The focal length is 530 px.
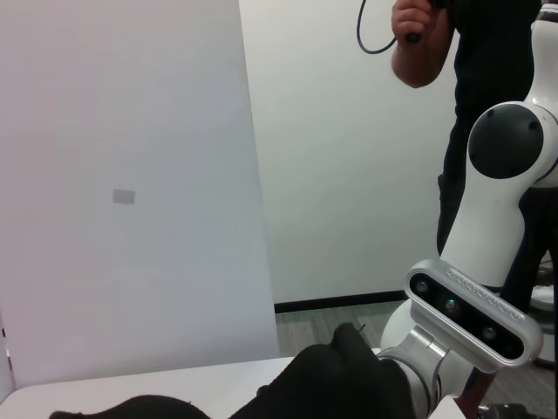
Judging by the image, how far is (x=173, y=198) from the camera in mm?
769

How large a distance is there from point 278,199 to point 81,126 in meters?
1.781

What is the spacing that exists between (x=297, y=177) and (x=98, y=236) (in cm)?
175.1

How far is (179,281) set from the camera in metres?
0.789

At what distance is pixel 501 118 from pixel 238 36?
1.409 ft

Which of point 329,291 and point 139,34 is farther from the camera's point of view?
point 329,291

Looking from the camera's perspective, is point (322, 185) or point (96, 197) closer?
point (96, 197)

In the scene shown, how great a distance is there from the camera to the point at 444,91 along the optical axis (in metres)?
2.413

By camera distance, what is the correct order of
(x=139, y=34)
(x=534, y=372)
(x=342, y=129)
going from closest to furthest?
(x=139, y=34) → (x=534, y=372) → (x=342, y=129)

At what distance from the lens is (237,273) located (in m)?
0.798

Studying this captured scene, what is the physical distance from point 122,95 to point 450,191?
0.765 meters

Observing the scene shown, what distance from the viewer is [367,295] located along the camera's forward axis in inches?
107.78

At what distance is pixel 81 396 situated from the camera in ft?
2.406

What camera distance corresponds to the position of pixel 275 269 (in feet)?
8.609

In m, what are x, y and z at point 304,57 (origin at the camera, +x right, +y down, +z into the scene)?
(0.137, -0.675, 2.318)

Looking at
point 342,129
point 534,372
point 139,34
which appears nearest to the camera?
point 139,34

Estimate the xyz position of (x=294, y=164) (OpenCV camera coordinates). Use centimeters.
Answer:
(9.7, -22.0, 244.5)

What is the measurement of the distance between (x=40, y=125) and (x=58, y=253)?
0.593 feet

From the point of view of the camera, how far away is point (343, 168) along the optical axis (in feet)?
8.102

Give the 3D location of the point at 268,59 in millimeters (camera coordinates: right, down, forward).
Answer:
(-22, -661, 2308)

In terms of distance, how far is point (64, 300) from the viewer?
0.773 metres

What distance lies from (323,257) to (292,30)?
1.078m

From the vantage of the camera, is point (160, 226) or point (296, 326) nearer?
point (160, 226)
